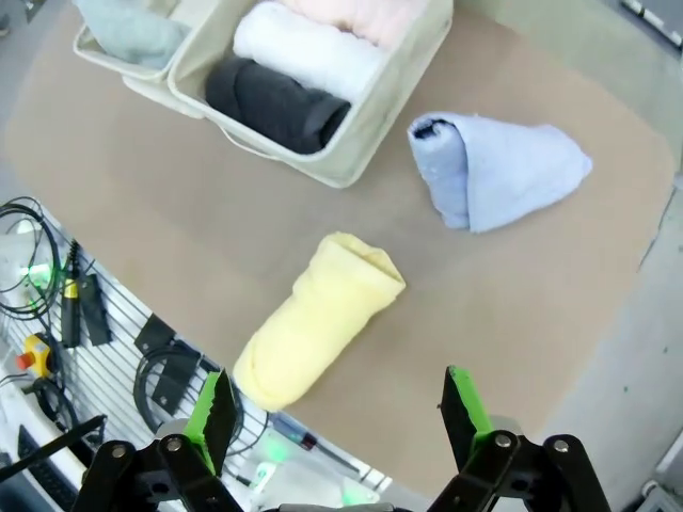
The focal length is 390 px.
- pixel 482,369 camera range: 14.7 inches
